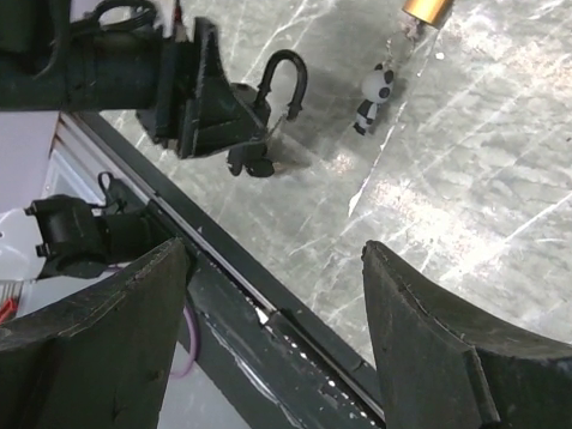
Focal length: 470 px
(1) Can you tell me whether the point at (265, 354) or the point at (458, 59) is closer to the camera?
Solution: The point at (458, 59)
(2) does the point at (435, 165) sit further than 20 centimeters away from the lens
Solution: Yep
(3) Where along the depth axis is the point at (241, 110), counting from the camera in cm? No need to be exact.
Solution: 36 centimeters
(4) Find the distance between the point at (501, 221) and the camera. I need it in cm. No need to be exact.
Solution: 34 centimeters
